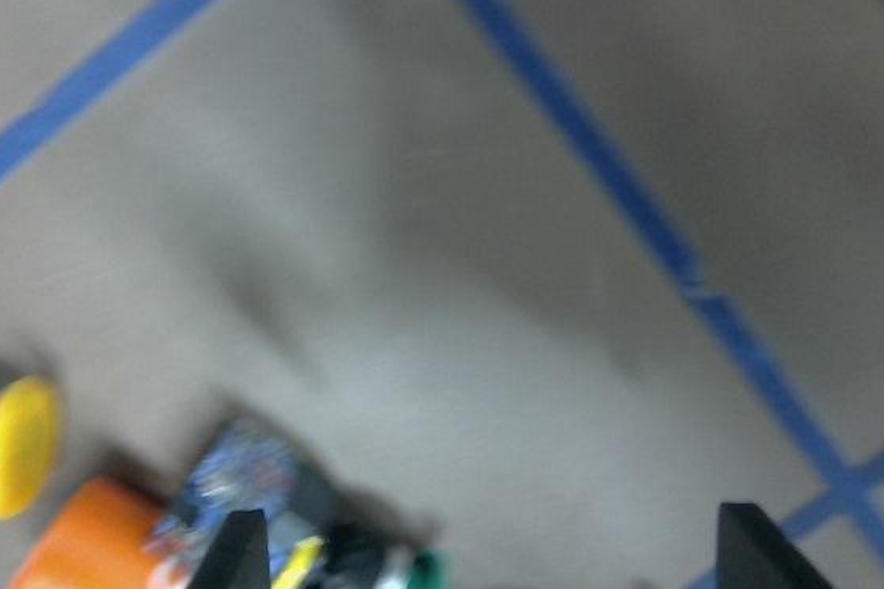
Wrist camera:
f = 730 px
| measured fingertip distance to the yellow button located at (18,431) | 132 millimeters |
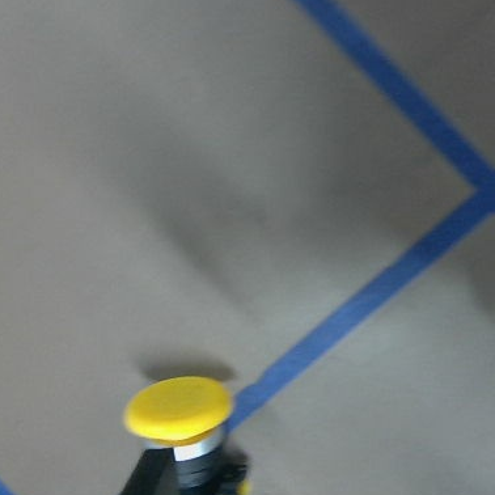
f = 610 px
| measured fingertip distance to the yellow button located at (177,410) | 83 millimeters |
